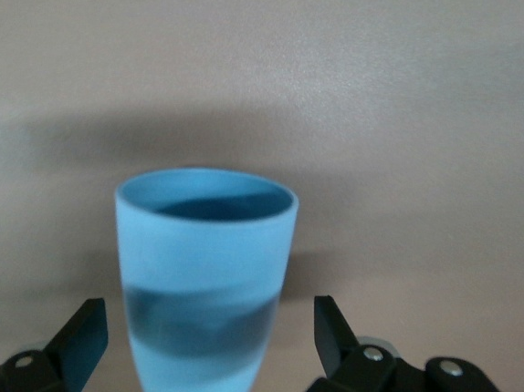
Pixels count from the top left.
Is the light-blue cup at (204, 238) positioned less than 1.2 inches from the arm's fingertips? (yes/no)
No.
